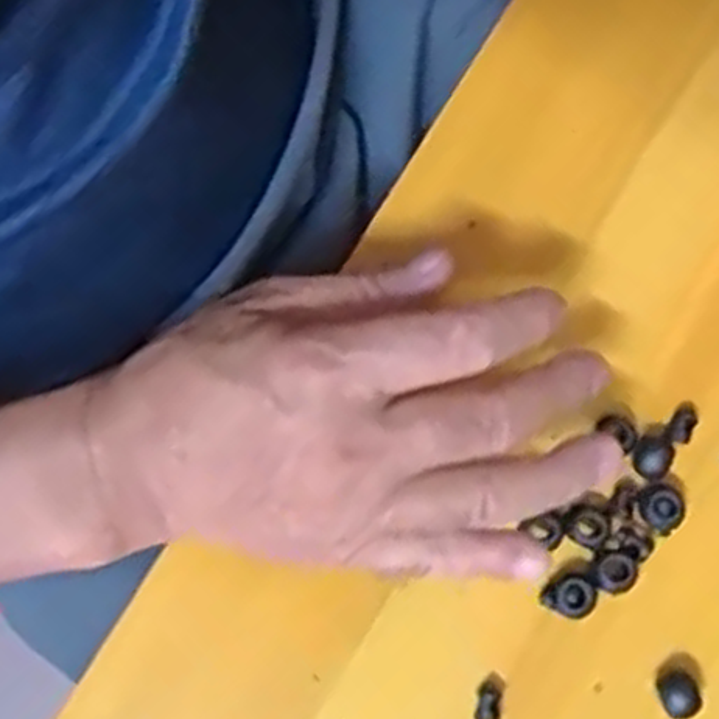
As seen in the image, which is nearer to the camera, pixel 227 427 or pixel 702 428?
pixel 227 427

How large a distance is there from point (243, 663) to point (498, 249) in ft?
0.565

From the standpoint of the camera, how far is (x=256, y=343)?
0.331m

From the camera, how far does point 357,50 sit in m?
0.482

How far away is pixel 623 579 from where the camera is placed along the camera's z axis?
378 millimetres

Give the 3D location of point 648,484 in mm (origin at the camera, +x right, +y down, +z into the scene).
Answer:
(100, 43, 382)

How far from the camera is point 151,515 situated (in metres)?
0.344

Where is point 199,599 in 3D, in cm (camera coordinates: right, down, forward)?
(-5.6, 8.4, 38.7)

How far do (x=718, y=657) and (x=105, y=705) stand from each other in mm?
210

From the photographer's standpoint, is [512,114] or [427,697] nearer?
[427,697]

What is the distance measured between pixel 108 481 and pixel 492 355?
4.91 inches

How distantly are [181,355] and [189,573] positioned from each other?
0.311ft

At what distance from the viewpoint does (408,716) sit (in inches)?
14.84

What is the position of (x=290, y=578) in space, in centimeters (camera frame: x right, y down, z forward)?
(-2.4, 7.6, 38.8)

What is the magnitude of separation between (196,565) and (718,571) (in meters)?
0.181

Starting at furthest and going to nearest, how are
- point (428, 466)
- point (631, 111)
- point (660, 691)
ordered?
point (631, 111) > point (660, 691) > point (428, 466)

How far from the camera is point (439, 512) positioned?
32.7 centimetres

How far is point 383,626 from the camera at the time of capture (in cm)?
38.0

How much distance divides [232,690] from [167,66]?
21.0 cm

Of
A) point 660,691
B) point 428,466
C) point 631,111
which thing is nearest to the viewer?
point 428,466

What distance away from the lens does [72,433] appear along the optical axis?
34.0cm

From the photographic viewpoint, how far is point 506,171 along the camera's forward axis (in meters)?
0.410

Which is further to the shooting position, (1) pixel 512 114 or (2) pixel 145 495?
(1) pixel 512 114
